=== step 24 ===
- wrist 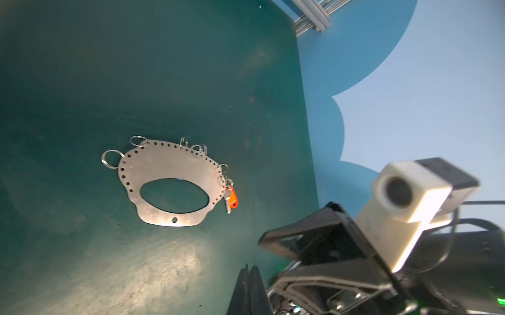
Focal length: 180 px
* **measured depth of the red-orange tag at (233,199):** 36.5cm.
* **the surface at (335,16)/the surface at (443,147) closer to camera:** The surface at (443,147).
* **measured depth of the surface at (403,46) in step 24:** 47.4cm.
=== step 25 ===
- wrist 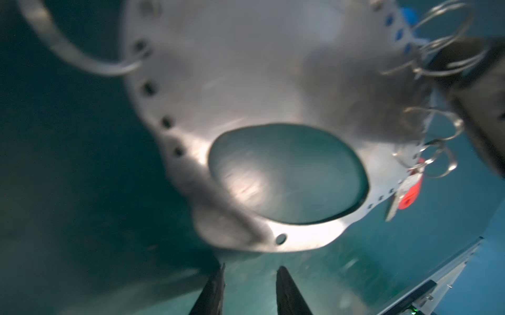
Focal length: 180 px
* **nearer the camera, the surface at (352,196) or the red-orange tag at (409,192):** The surface at (352,196).
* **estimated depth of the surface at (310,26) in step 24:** 59.0cm.
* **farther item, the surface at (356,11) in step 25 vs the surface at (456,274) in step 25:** The surface at (456,274) in step 25.
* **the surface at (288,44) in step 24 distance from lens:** 57.6cm.
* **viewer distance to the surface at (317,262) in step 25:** 13.2cm.
